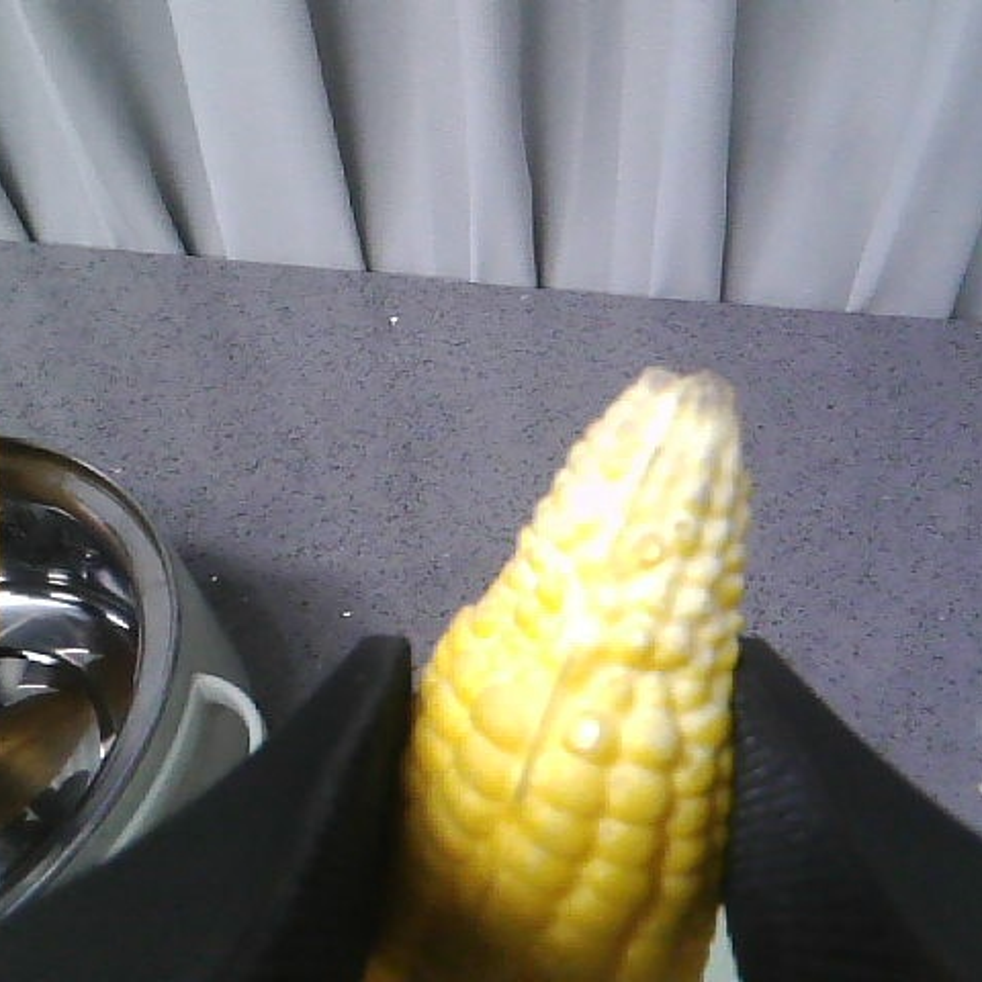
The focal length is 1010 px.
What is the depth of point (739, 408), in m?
0.630
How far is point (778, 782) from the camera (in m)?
0.091
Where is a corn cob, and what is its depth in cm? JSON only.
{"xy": [569, 762], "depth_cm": 9.6}
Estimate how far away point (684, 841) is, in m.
0.099
